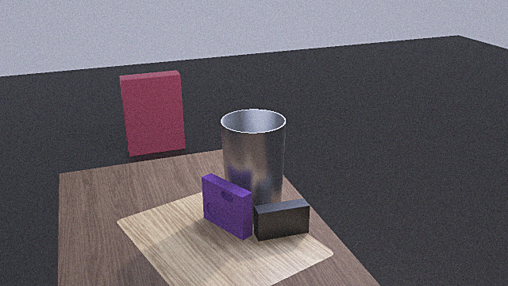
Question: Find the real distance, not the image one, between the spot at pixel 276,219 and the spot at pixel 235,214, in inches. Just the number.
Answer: 3

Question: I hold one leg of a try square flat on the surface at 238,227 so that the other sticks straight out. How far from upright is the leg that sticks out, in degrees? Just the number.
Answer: 90

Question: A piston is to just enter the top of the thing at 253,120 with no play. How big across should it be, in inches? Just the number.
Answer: 5

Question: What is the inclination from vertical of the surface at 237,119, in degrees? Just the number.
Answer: 1

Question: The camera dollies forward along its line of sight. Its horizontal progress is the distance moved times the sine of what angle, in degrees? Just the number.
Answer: 66

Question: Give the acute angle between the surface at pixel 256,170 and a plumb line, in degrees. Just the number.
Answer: 2

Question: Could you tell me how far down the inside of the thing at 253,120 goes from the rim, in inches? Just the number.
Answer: 8

